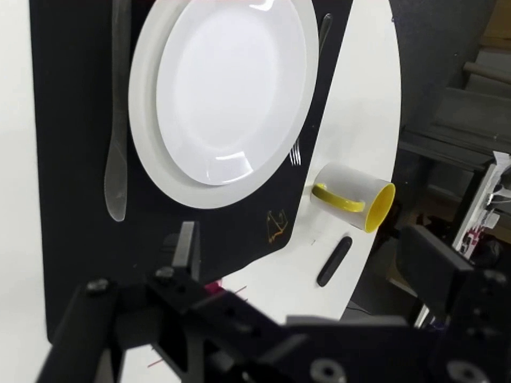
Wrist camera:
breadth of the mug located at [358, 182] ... 3.0 in
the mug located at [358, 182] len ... 5.0 in
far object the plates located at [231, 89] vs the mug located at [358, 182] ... the mug
